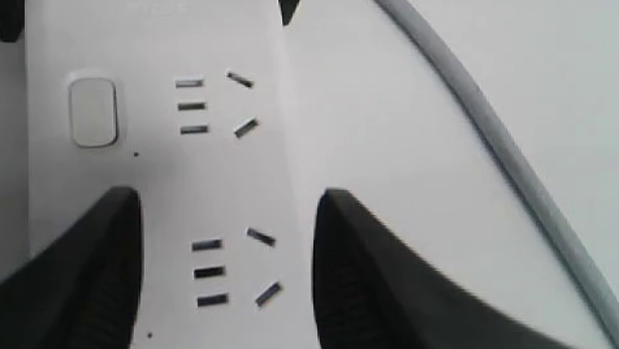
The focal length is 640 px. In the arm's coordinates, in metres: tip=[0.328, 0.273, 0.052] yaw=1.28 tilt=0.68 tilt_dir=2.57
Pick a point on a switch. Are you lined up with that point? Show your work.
Switch: pixel (94, 113)
Where the gripper would land if it went straight down: (191, 269)
Error right in the image ≈ -0.025 m
Error up in the image ≈ 0.036 m
Image right, in the arm's axes = (cos(yaw), sin(yaw)) = (cos(1.28), sin(1.28)) = (0.287, 0.958)
Image up, in the arm's axes = (-sin(yaw), cos(yaw)) = (-0.958, 0.287)
Move = error right × image right + error up × image up = -0.025 × (0.287, 0.958) + 0.036 × (-0.958, 0.287) = (-0.042, -0.014) m
Target = tip + move = (0.328, 0.273) + (-0.042, -0.014) = (0.286, 0.259) m
Distance to move = √((-0.042)² + (-0.014)²) = 0.044 m
Lined up (within 0.02 m)? 0.044 ≥ 0.02, so no
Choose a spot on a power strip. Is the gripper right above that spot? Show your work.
Power strip: pixel (154, 48)
Where the gripper would land if it went straight down: (191, 269)
Error right in the image ≈ -0.011 m
Error up in the image ≈ 0.055 m
Image right, in the arm's axes = (cos(yaw), sin(yaw)) = (cos(1.28), sin(1.28)) = (0.287, 0.958)
Image up, in the arm's axes = (-sin(yaw), cos(yaw)) = (-0.958, 0.287)
Move = error right × image right + error up × image up = -0.011 × (0.287, 0.958) + 0.055 × (-0.958, 0.287) = (-0.056, 0.005) m
Target = tip + move = (0.328, 0.273) + (-0.056, 0.005) = (0.272, 0.278) m
Distance to move = √((-0.056)² + 0.005²) = 0.056 m
Lined up (within 0.02 m)? 0.056 ≥ 0.02, so no
